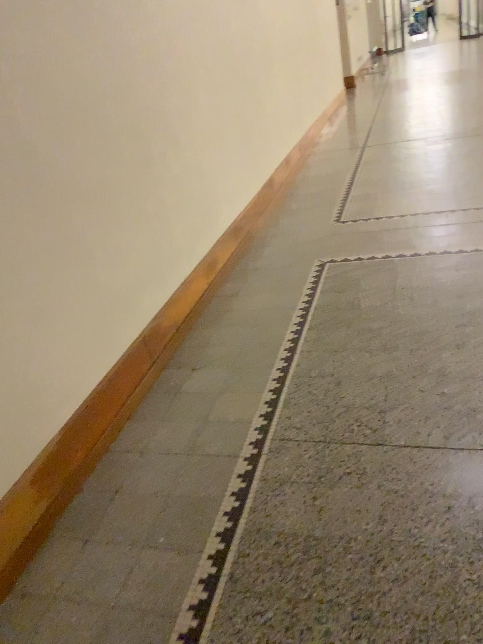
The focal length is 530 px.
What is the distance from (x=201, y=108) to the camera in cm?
326

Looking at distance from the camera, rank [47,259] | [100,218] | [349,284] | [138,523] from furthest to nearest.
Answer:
[349,284] → [100,218] → [47,259] → [138,523]

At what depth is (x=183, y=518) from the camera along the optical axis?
5.65 feet

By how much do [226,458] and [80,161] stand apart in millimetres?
1272

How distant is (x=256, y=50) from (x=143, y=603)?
14.0 feet

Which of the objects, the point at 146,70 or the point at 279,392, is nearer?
the point at 279,392

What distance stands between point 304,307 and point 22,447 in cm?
161

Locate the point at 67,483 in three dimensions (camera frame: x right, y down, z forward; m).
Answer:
(-0.61, 0.60, 1.89)

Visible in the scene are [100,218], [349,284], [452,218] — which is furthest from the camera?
[452,218]

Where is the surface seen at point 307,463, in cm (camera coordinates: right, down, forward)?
(23, 51, 184)

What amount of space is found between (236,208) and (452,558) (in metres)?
2.88

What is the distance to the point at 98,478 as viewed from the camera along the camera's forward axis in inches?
77.3

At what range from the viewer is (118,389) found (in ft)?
7.39

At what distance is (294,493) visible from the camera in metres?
1.73

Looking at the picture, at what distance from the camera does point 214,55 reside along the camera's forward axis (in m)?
3.50

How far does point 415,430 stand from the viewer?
1.88 metres

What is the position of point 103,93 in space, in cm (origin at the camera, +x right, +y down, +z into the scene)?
(-58, -94, 224)

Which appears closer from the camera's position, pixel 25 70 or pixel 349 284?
pixel 25 70

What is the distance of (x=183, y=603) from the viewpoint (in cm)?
145

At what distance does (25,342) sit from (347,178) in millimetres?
3747

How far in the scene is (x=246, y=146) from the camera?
4133mm

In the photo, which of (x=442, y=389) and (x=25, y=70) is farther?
(x=442, y=389)

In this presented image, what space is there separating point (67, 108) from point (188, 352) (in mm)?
1232
